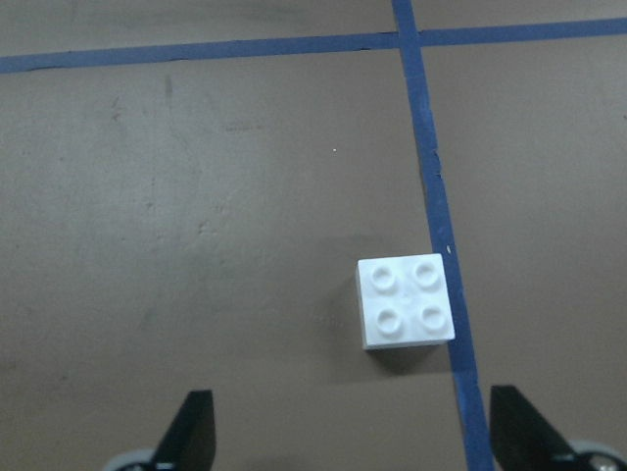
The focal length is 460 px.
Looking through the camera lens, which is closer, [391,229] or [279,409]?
[279,409]

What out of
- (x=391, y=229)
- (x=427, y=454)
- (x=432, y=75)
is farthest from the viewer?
(x=432, y=75)

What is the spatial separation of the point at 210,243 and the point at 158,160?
0.158ft

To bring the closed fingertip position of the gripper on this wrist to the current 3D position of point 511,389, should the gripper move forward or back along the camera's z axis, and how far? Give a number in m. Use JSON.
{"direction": "back", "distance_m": 0.019}

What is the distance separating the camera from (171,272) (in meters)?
0.192

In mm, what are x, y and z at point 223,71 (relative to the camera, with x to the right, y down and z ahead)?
(-45, -81, 224)

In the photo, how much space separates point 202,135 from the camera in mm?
212

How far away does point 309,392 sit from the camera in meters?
0.176

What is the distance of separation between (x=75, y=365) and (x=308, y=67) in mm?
168

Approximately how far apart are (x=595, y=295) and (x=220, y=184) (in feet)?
0.544

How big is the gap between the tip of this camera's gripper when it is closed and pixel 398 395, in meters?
0.026

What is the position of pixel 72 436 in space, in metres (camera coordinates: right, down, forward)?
(-0.092, 0.076, 0.172)

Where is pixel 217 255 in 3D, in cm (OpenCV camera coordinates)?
(-4.2, 0.9, 19.4)

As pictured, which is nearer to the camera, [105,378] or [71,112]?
[105,378]

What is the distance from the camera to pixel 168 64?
0.226 metres

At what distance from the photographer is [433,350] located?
18.1cm

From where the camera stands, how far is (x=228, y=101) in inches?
8.60

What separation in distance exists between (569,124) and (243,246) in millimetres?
162

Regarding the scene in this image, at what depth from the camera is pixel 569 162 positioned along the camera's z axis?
0.207m

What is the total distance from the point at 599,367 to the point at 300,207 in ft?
0.448

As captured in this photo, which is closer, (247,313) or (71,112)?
(247,313)

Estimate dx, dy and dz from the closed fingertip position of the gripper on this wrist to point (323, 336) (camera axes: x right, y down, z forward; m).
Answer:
(-0.008, -0.017, 0.023)

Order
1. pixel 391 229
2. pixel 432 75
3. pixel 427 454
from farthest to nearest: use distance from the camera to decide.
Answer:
pixel 432 75
pixel 391 229
pixel 427 454

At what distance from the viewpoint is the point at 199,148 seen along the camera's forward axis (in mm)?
210

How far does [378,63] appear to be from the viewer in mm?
225

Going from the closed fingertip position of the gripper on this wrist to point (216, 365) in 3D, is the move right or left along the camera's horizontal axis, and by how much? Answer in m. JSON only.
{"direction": "left", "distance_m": 0.051}

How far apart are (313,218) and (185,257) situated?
5.7cm
